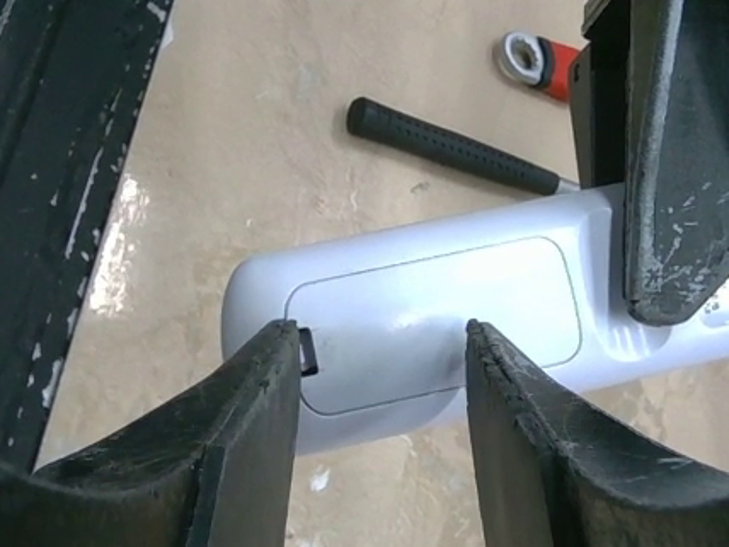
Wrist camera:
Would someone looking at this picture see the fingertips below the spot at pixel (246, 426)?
no
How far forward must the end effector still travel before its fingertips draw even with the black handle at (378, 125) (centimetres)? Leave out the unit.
19.3
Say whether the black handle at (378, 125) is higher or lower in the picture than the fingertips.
higher
